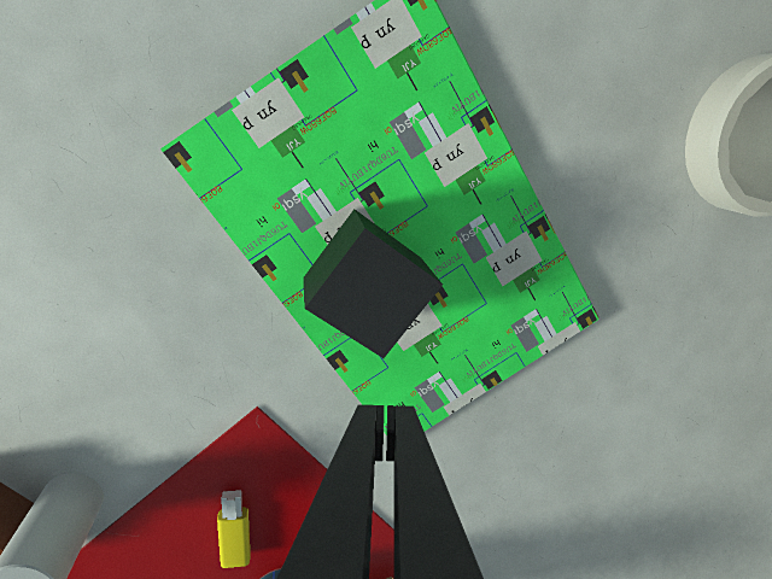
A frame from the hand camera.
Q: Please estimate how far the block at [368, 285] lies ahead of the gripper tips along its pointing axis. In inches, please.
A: 4 inches.
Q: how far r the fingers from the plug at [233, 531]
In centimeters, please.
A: 24 centimeters.
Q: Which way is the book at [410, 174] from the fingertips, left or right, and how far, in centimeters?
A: Right 1 centimeter.
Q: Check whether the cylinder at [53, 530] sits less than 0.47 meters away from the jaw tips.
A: Yep.
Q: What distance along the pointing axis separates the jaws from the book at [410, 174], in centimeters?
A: 16 centimeters.
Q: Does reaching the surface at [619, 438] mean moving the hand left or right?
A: Right.
